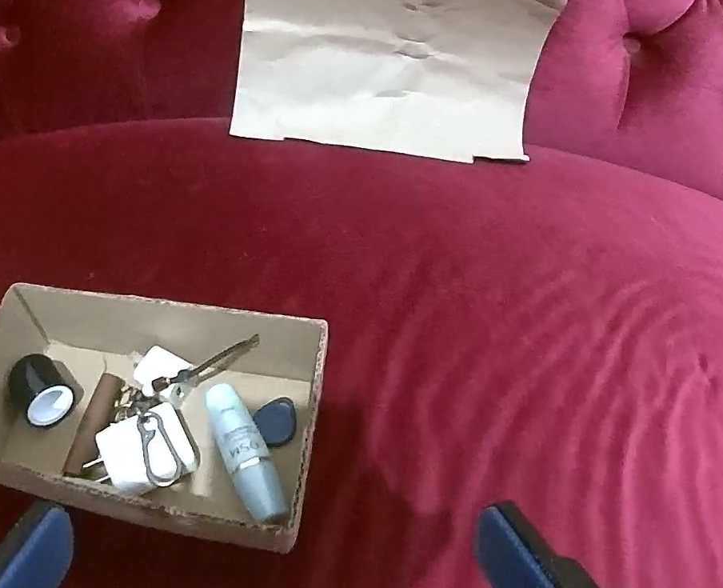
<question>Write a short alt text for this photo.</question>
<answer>An open box of small items sits on plush seating, with a creased sheet of paper behind it.</answer>
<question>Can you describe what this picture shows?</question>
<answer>A view from a gripper shows a small open box holding a charger, a tube and other odds and ends on velvety tufted furniture, with a piece of paper leaning at the back.</answer>
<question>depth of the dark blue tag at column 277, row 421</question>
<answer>Around 292 millimeters.</answer>
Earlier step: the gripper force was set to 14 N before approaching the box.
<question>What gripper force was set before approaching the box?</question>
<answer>14 N</answer>
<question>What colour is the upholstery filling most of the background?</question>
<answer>Deep red</answer>
